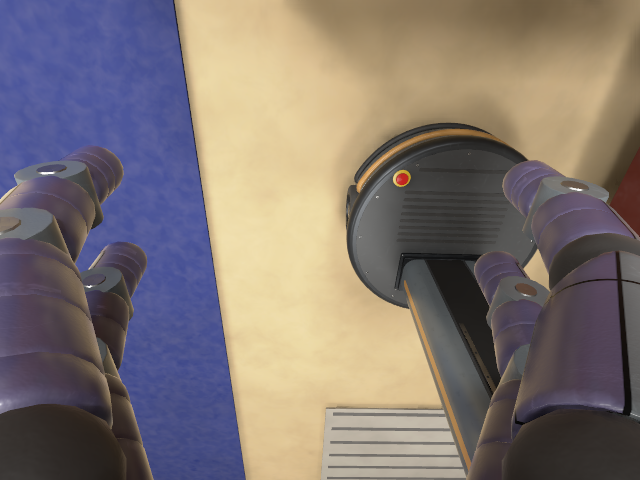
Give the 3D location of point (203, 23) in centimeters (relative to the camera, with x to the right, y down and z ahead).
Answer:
(-32.5, -60.4, 96.4)

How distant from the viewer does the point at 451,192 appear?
95.2 centimetres

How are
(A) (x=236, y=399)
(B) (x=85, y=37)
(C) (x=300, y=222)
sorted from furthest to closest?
(A) (x=236, y=399), (C) (x=300, y=222), (B) (x=85, y=37)

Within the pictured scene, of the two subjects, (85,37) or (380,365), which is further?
(380,365)

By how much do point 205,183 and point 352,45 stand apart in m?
0.649

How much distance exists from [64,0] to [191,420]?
1.908 meters

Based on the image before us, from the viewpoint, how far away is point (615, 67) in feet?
3.388

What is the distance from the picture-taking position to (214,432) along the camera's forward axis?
1.967 meters

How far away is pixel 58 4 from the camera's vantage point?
923mm

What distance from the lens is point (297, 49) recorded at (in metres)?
1.000

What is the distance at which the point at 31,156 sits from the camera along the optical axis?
1135mm

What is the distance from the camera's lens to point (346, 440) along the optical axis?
79.74 inches

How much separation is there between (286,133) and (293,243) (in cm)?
42.0

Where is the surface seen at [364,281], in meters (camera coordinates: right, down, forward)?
(0.144, 0.134, 1.114)

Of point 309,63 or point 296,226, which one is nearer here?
point 309,63

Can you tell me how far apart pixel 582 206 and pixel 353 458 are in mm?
2446

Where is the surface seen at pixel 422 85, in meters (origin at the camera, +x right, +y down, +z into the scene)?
(0.312, -0.471, 1.053)

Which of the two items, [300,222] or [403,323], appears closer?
[300,222]

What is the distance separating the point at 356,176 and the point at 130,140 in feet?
2.413

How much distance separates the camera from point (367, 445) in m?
2.055

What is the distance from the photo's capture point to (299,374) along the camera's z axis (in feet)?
5.714

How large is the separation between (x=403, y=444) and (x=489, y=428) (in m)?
2.326

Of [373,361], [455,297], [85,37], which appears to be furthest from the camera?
[373,361]
